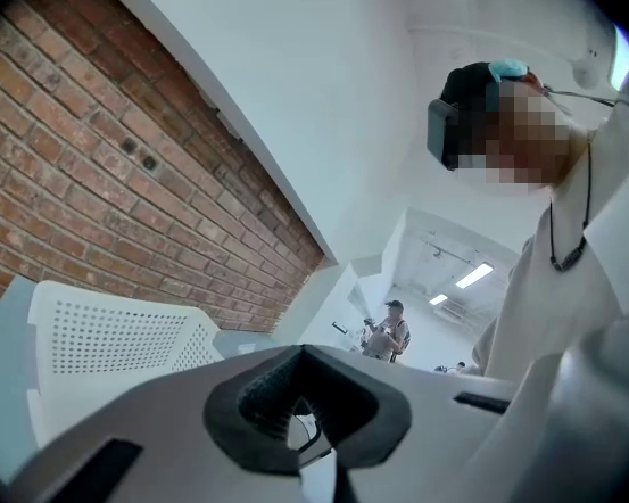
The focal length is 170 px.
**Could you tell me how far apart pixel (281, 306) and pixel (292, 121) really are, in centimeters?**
Between pixel (281, 306) and pixel (292, 121), the distance is 94.7 centimetres.

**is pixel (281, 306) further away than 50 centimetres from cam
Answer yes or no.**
yes

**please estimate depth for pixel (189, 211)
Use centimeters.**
The distance from the camera to pixel (189, 211) is 42.9 centimetres.

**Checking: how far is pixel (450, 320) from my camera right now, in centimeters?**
Pixel (450, 320) lies at roughly 368.0 centimetres from the camera.

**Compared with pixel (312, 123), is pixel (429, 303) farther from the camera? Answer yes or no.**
yes

